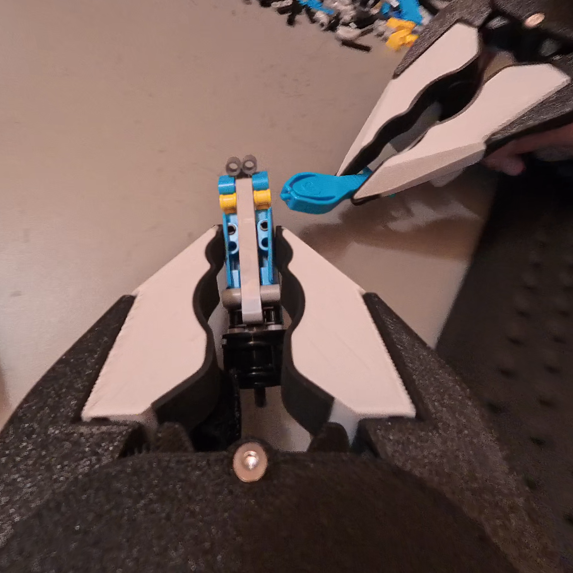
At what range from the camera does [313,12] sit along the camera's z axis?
29.4 centimetres

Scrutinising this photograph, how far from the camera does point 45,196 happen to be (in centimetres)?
15.7

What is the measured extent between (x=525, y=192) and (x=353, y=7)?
25.7 cm

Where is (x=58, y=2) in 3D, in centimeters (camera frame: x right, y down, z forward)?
(-17.9, -22.4, 20.7)

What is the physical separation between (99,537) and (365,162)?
0.19 meters

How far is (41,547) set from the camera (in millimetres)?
42

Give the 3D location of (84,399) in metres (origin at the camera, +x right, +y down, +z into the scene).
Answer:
(-0.043, 0.023, 0.063)

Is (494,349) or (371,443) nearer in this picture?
(371,443)

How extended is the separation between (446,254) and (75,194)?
24.3 cm

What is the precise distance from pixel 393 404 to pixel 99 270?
0.15m

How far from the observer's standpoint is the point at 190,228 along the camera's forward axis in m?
0.18

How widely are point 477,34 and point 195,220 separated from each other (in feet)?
0.59

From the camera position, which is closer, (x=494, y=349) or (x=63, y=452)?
(x=63, y=452)

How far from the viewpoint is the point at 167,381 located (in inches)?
2.68

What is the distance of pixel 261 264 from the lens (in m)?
0.14

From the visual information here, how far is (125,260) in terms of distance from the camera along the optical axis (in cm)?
16.0

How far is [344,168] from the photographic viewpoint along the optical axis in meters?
0.18

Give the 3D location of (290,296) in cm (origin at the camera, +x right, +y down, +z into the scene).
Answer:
(0.1, 0.2, 10.7)

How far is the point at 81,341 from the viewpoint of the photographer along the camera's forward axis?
0.07 meters

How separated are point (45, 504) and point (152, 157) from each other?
0.616 ft
